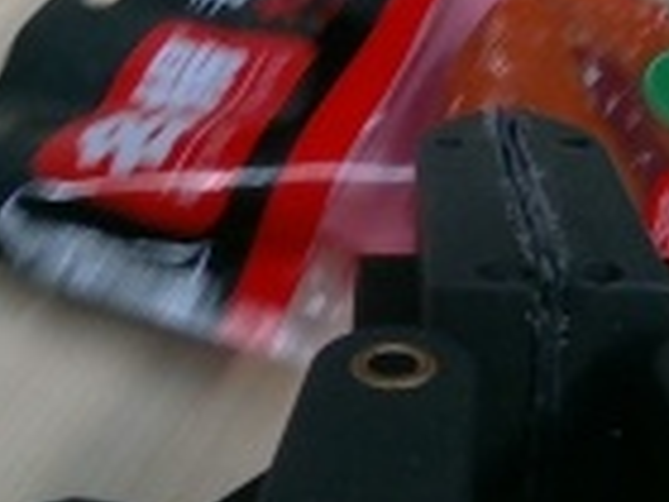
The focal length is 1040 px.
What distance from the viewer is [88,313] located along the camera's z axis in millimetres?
172

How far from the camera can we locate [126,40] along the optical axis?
7.20 inches

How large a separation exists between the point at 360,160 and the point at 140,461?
2.22 inches

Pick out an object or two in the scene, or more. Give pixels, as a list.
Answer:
- clear window (356,121)

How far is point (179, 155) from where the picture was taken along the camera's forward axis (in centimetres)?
16.3

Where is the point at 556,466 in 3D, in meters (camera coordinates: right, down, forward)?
(0.016, 0.015, 0.076)

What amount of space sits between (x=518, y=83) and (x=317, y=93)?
3.3cm

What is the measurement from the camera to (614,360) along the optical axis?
7.3 centimetres

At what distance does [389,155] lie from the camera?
16.4cm

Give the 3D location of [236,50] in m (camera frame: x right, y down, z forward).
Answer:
(-0.017, -0.035, 0.179)

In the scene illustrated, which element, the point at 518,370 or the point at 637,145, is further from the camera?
the point at 637,145

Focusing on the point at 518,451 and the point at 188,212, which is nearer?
the point at 518,451

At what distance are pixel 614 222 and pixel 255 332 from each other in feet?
0.28

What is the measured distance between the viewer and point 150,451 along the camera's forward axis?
0.16 meters

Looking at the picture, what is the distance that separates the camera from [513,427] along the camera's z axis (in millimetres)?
75

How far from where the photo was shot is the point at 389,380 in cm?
6.8

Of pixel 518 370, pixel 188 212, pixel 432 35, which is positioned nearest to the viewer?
pixel 518 370

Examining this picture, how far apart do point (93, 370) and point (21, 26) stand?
0.212ft
